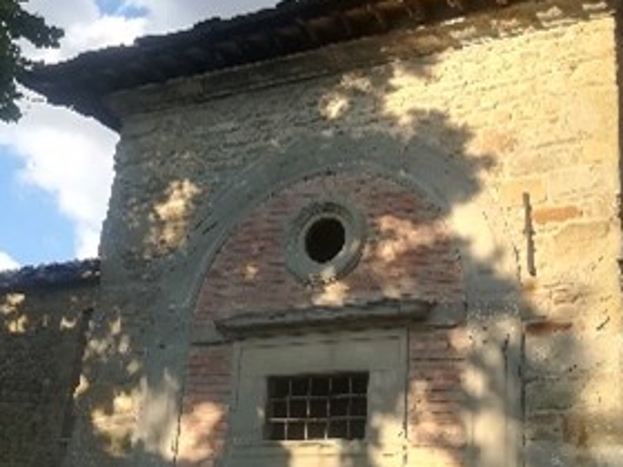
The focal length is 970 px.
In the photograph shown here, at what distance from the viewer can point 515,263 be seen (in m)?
6.67

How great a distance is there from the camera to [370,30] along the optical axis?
7749mm

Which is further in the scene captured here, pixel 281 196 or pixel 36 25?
pixel 36 25

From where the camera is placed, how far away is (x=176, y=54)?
8.43m

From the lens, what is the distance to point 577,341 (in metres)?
6.28

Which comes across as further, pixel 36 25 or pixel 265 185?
pixel 36 25

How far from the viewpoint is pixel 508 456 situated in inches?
246

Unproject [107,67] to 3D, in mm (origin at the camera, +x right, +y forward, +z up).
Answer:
(-1823, 8721, 1492)

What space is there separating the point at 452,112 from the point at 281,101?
159 cm

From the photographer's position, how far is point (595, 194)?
257 inches

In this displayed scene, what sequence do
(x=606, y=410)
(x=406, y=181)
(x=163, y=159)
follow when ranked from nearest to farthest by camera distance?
(x=606, y=410) → (x=406, y=181) → (x=163, y=159)

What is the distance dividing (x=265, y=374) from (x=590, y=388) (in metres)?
2.42

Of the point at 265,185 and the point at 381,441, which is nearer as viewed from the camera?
the point at 381,441

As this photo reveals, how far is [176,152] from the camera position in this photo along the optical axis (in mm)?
8558

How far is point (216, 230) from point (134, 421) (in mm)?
1635

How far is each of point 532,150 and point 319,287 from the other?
189 centimetres

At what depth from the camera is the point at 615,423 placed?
237 inches

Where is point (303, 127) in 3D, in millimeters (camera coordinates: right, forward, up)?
(-61, 7942, 871)

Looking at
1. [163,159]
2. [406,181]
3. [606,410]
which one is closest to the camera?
[606,410]

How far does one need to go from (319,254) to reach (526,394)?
2.05m

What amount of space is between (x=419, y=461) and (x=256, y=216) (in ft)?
7.98

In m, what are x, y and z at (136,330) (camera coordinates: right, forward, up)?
(-1.42, 8.04, -0.78)

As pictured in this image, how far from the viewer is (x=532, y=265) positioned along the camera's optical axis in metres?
6.59
